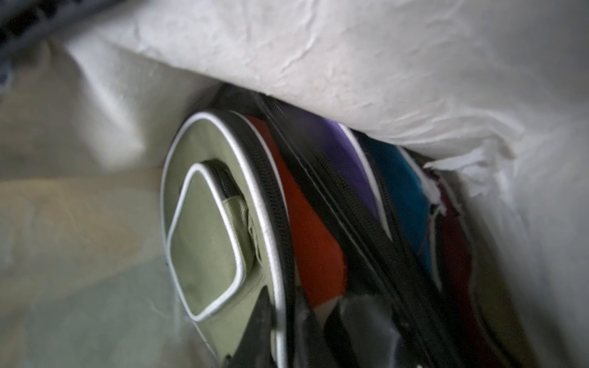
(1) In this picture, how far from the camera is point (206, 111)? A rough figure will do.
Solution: 10 centimeters
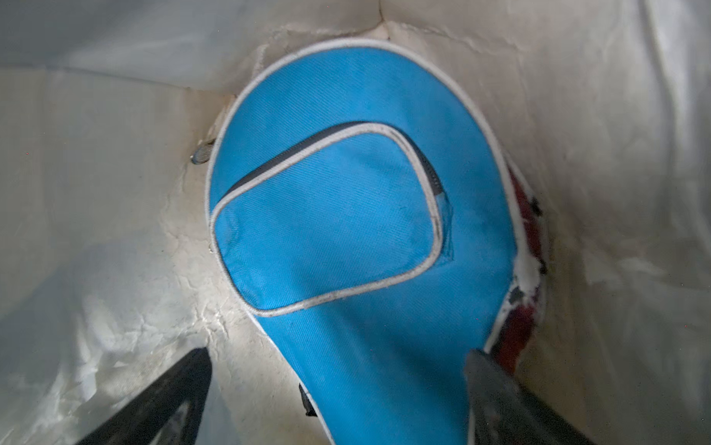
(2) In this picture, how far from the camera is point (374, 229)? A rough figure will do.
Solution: 13 centimeters
